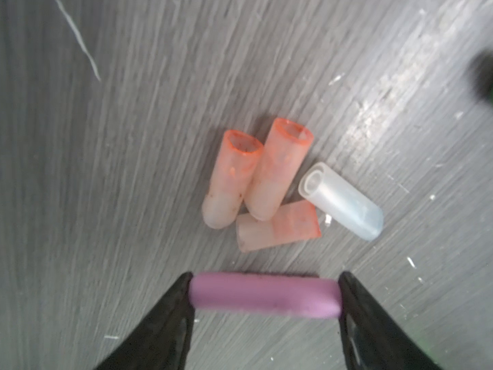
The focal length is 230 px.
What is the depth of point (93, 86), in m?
0.082
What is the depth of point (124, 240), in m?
0.119
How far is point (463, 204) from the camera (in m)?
0.106
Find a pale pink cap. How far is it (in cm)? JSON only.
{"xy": [241, 149], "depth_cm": 8.5}
